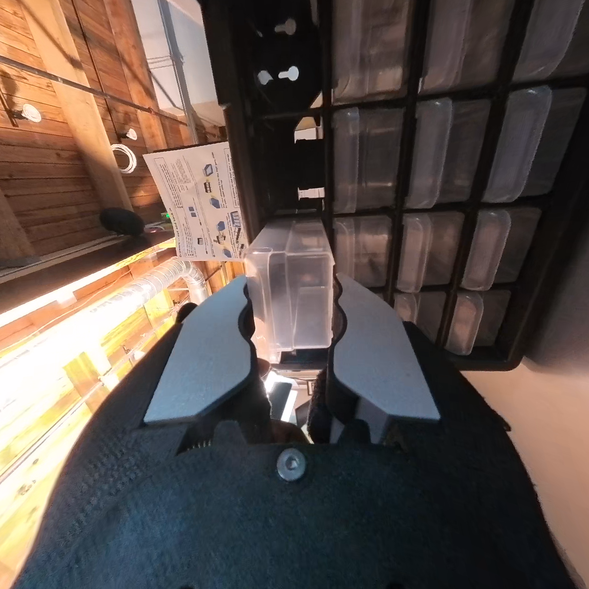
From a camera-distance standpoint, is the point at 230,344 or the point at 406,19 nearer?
the point at 230,344

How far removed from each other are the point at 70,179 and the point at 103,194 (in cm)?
32.8

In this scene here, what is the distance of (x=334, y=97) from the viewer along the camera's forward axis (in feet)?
0.446

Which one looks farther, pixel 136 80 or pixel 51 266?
pixel 136 80

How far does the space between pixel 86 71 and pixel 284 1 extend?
4366 mm

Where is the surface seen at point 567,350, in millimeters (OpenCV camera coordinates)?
(183, 38, 166)

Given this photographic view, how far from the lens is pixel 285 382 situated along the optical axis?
886mm

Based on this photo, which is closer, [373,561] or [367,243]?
[373,561]

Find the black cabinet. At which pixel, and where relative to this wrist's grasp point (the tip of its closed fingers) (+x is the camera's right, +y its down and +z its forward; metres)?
(280, 159), offset (-0.010, -0.089, 0.038)

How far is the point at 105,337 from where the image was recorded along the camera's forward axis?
294.1 centimetres

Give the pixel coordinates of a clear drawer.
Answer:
(302, 255)

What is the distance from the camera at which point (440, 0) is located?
0.376 feet

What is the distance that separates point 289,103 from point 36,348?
2.251 meters

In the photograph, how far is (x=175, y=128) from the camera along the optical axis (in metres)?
4.554

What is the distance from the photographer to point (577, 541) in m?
0.163

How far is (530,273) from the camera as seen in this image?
17.1 centimetres

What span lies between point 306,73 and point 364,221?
8.7 cm

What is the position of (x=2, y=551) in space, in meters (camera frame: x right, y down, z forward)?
(-2.272, 2.002, 1.925)

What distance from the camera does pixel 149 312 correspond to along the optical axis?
360.4 cm
